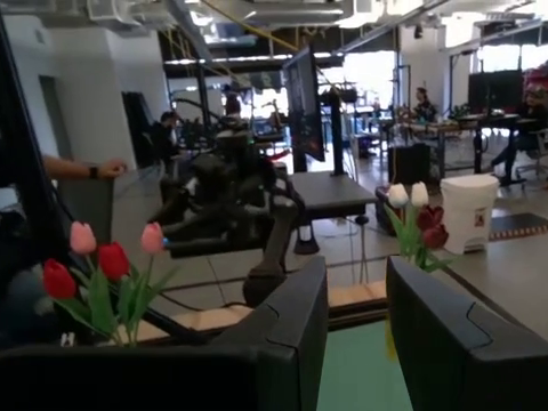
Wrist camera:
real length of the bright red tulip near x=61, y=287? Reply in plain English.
4.4 centimetres or so.
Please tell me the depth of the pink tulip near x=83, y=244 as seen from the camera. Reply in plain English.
Looks like 53.3 centimetres.
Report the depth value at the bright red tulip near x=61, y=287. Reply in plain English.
Roughly 44.2 centimetres from the viewpoint.
